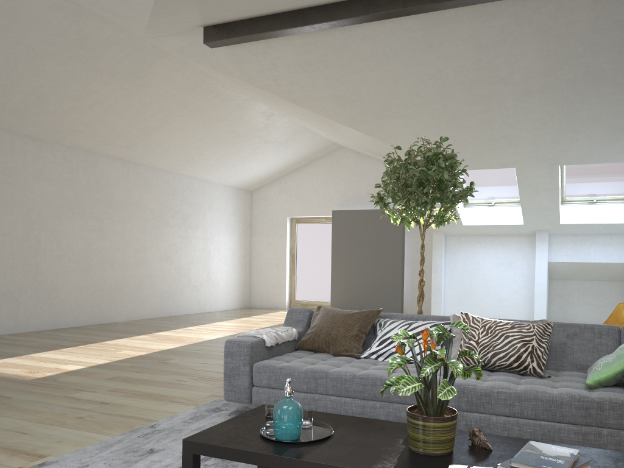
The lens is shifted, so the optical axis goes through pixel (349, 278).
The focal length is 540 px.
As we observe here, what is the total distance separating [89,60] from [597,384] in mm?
6582

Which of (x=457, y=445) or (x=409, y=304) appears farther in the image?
(x=409, y=304)

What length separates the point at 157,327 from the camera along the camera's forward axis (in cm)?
855

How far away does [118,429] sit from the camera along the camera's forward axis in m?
3.27

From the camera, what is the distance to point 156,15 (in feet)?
15.4

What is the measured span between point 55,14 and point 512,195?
23.1ft

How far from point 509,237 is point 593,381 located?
24.3 feet

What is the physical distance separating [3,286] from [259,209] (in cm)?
632

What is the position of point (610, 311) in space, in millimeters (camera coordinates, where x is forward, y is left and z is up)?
(10006, -4826, -596)

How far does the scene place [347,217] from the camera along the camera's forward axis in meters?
11.7

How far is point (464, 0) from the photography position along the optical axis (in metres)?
4.97

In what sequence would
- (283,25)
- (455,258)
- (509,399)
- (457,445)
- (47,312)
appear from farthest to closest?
(455,258)
(47,312)
(283,25)
(509,399)
(457,445)

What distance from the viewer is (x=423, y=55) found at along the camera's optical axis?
236 inches

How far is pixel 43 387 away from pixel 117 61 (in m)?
4.29

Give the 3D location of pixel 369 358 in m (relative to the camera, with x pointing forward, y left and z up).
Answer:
(3.52, -0.13, -0.52)

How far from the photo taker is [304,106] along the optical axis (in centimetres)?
720

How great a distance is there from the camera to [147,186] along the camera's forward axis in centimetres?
978

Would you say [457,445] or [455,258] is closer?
[457,445]

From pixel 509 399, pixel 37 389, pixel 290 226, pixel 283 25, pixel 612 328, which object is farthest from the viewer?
pixel 290 226

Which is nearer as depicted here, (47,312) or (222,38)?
(222,38)

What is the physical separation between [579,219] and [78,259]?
815 cm

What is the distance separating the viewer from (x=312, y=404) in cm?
319

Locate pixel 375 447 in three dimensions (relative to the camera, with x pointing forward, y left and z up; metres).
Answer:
(2.05, -0.10, -0.64)
